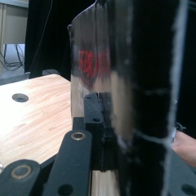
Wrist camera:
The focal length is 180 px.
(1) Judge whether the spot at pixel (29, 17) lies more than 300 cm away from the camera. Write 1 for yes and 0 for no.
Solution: 0
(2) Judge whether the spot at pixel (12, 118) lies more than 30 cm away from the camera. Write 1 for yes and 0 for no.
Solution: 1
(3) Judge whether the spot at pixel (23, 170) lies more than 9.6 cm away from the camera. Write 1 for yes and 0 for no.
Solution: 0
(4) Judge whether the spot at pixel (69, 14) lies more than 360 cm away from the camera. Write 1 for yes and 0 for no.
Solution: 0
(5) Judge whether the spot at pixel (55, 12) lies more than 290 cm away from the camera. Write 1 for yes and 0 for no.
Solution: 0
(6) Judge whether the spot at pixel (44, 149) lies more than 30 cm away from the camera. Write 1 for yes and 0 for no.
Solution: 1
